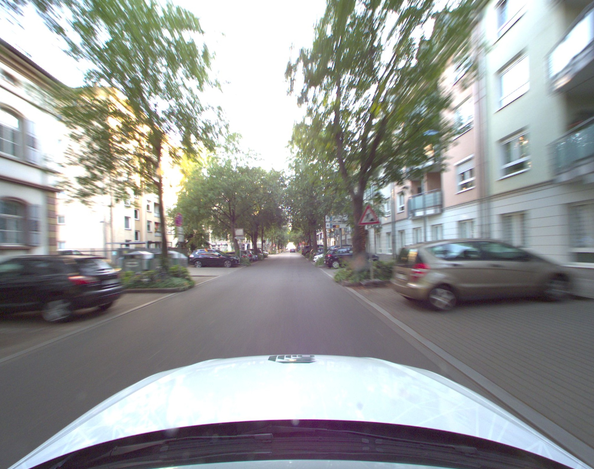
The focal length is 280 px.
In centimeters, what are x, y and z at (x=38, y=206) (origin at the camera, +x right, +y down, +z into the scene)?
(-1137, -118, 1213)

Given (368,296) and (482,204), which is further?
(482,204)

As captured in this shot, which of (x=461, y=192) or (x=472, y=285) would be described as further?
(x=461, y=192)

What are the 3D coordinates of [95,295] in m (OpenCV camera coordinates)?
(-4.97, 1.49, 6.74)

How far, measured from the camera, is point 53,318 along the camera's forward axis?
640 centimetres

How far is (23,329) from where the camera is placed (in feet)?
19.3

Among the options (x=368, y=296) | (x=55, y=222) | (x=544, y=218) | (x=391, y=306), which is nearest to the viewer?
(x=391, y=306)

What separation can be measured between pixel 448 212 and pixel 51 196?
20.1m

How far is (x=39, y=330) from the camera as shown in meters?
5.84

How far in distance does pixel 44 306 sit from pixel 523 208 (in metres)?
15.4

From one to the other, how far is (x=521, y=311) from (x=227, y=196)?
2187 cm

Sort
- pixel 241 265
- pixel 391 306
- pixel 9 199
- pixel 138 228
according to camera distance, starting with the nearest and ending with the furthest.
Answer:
pixel 391 306 < pixel 9 199 < pixel 241 265 < pixel 138 228

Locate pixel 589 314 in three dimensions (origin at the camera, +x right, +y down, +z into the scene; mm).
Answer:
(5100, 1383, 5070)

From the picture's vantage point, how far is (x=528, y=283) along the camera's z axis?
643 cm

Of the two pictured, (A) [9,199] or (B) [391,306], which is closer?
(B) [391,306]

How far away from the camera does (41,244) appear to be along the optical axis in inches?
480

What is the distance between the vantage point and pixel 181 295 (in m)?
10.1

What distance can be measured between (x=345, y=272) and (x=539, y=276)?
21.6 feet

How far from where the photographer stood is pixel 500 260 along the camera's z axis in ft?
21.3

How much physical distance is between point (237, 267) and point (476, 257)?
2180cm

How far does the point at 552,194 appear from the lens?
9838 millimetres

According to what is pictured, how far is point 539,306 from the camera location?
5.86 m

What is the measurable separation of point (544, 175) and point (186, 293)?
13261 millimetres
